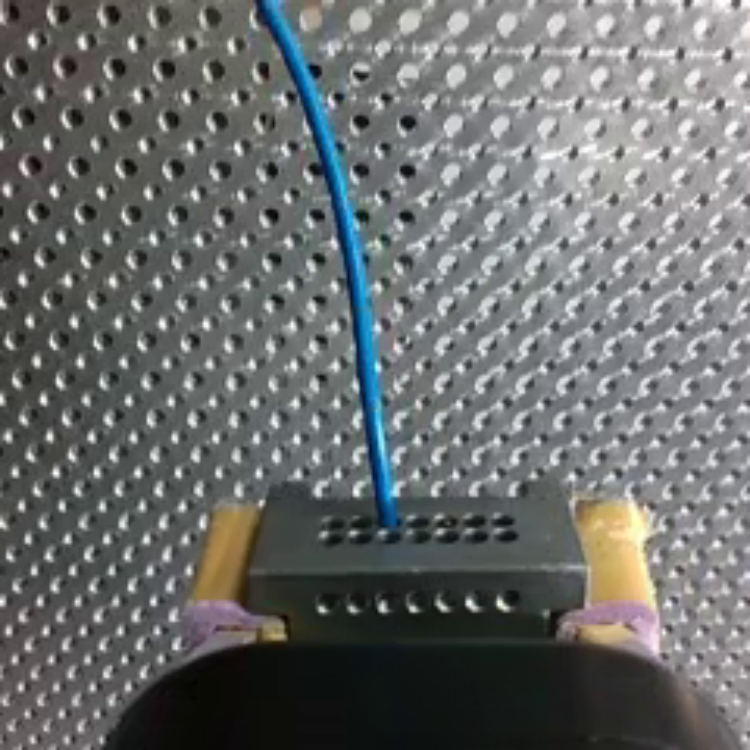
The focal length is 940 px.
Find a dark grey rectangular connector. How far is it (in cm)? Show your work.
Pixel: (470, 573)
Edge pixels: (251, 562), (582, 562)
Span in pixels = 582 - 251 = 331 px
Physical span ≈ 4.0 cm
Depth = focal length · physical span / span in pixels = 940 · 4.0 / 331 = 11.4 cm
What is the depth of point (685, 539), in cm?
50.0
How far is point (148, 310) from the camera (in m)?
0.434
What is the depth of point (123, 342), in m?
0.441
